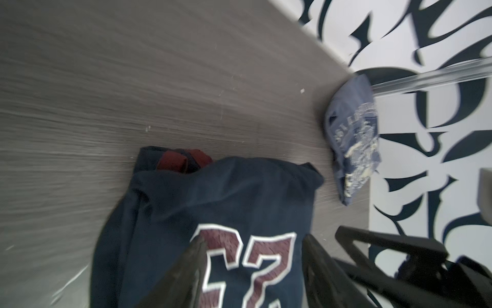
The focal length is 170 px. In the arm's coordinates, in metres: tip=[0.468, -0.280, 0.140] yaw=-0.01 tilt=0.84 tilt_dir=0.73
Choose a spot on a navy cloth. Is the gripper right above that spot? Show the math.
Navy cloth: pixel (253, 196)
Going straight down, the gripper lands at: (200, 220)
Error right in the picture ≈ 0.051 m
Error up in the picture ≈ 0.014 m
Picture right, in the arm's axes = (cos(yaw), sin(yaw)) = (cos(-0.01), sin(-0.01)) = (1.000, -0.010)
Picture up, in the arm's axes = (-sin(yaw), cos(yaw)) = (0.010, 1.000)
Move = error right · picture right + error up · picture up = 0.051 · (1.000, -0.010) + 0.014 · (0.010, 1.000) = (0.051, 0.013) m
New position = tip + move = (0.468, -0.280) + (0.051, 0.013) = (0.519, -0.267) m
Distance to move = √(0.051² + 0.013²) = 0.053 m
Lined up (within 0.02 m)? 0.053 ≥ 0.02, so no
